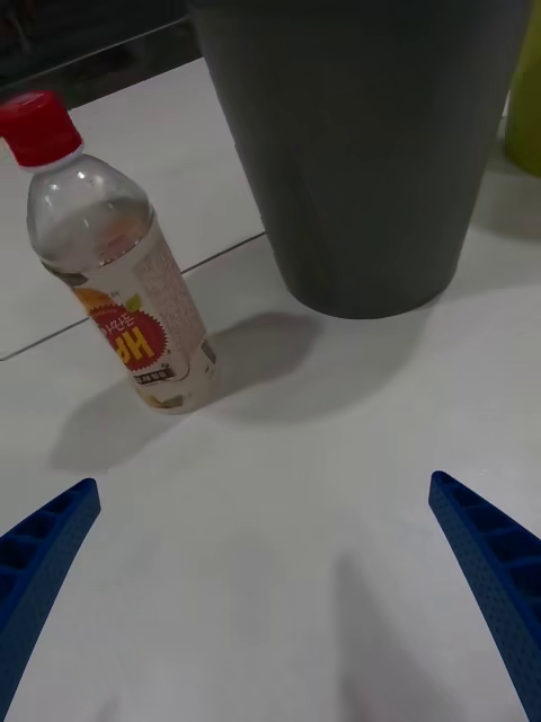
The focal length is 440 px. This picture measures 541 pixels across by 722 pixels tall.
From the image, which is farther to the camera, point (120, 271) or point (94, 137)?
point (94, 137)

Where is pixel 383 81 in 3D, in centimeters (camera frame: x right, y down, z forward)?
(5.3, -13.1, 20.4)

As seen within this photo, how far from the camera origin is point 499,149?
474mm

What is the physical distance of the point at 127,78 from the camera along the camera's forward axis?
287.6 cm

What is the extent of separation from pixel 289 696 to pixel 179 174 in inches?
21.55

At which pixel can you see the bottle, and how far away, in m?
(118,260), 0.228 m

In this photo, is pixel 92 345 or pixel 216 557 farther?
pixel 92 345

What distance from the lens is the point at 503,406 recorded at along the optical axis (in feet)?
0.94

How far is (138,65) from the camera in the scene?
2.99 meters

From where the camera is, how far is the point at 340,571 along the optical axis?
24.5cm

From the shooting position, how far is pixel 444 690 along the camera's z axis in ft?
0.67

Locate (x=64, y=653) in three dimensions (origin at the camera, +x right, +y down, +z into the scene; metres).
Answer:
(-0.115, 0.163, 0.247)

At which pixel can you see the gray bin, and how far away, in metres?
(360,146), 0.233 metres

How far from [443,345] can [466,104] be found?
0.16 m

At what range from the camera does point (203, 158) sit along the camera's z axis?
0.58 meters

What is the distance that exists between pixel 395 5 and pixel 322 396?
0.725 feet

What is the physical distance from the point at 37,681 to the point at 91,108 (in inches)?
33.67

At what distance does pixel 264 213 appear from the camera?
33.2cm

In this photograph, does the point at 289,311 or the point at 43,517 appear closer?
the point at 43,517
